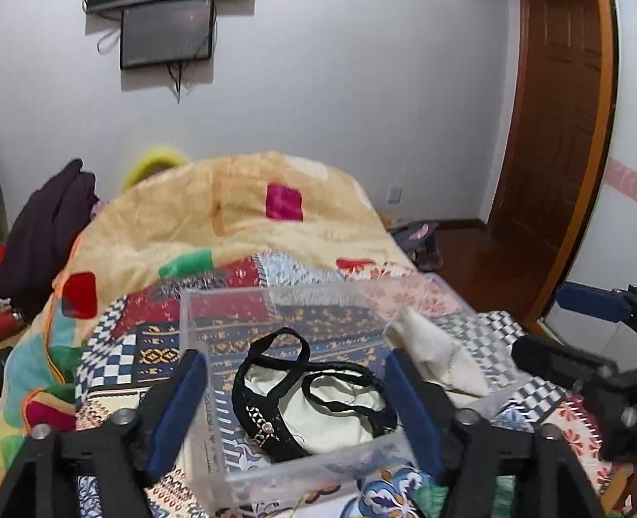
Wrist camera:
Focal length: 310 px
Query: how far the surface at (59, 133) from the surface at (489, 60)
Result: 250.4 centimetres
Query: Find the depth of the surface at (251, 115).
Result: 132.2 centimetres
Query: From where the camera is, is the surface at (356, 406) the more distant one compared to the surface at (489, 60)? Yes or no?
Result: no
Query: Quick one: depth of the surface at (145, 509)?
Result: 4.0 centimetres
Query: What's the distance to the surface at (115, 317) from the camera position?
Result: 36.1 centimetres
